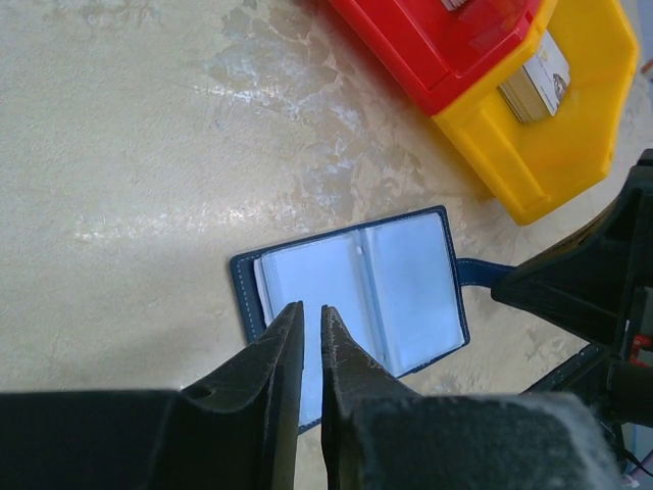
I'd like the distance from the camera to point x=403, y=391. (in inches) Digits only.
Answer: 2.9
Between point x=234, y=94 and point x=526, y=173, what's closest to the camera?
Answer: point x=234, y=94
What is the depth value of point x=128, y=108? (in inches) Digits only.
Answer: 7.2
